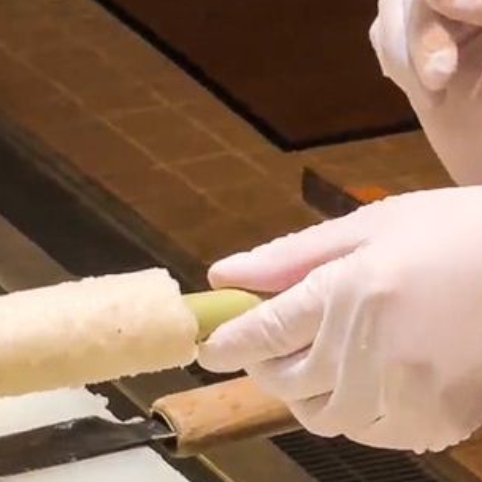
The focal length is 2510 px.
teleop here, will the knife wooden handle located at column 222, row 416 fit between the pads at 2.3 inches open? True or false?
True.
